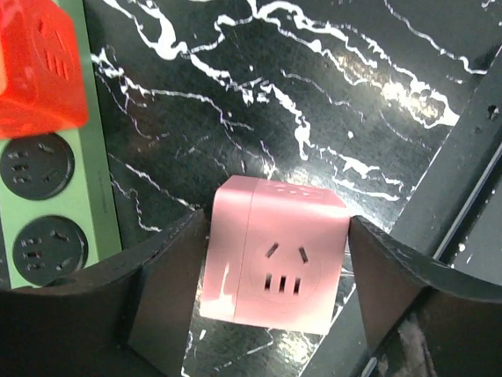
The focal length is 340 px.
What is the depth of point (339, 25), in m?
0.22
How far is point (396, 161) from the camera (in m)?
0.22
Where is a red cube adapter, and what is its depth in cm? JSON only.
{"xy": [44, 100], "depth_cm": 13.9}
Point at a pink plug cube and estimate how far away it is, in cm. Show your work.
Pixel: (278, 237)
Edges: (209, 244), (341, 265)
Span in the image = √((341 − 209)² + (265 − 244)²) = 134 px
Physical span ≈ 5.8 cm
Distance = focal length × physical span / span in the image = 340 × 5.8 / 134 = 14.7 cm
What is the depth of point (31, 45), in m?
0.14
